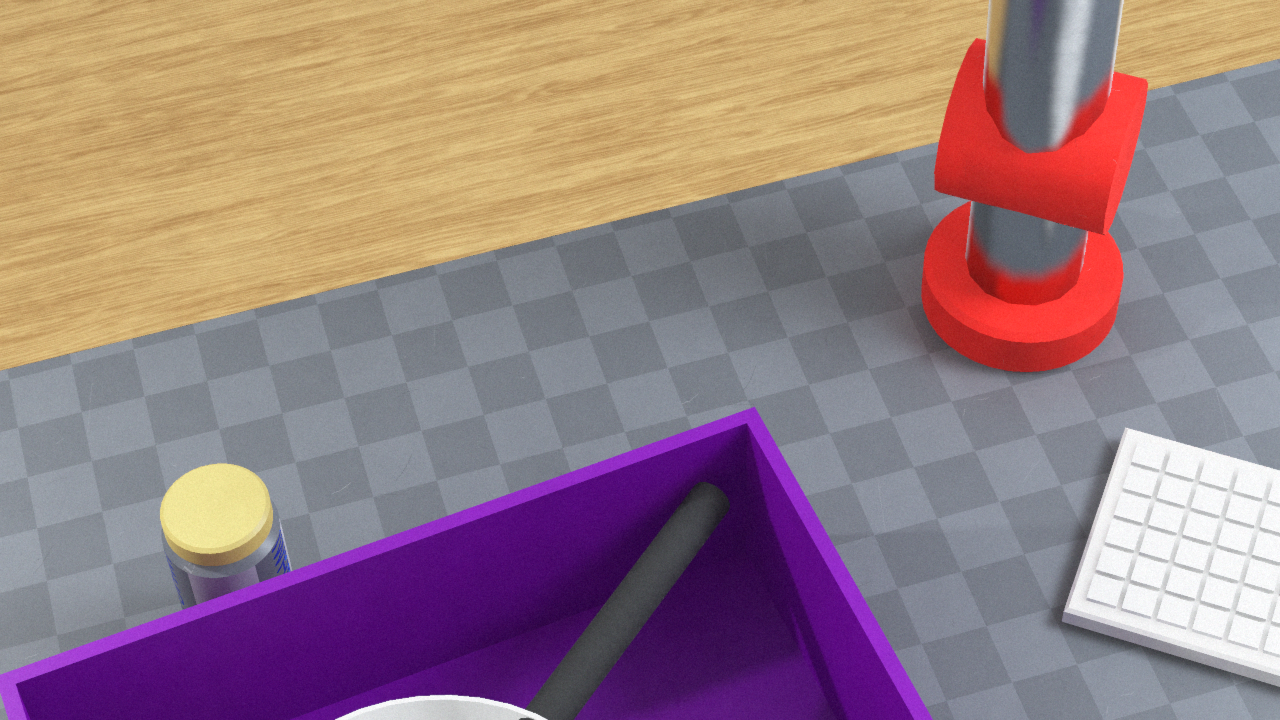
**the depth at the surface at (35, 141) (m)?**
2.62 m.

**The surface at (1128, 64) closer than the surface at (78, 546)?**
No.

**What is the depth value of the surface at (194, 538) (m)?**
About 1.28 m.

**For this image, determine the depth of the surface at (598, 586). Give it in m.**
1.37 m.

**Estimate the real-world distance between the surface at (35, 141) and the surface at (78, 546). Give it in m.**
About 1.27 m, straight-line.

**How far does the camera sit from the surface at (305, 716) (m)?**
About 1.35 m from the camera.

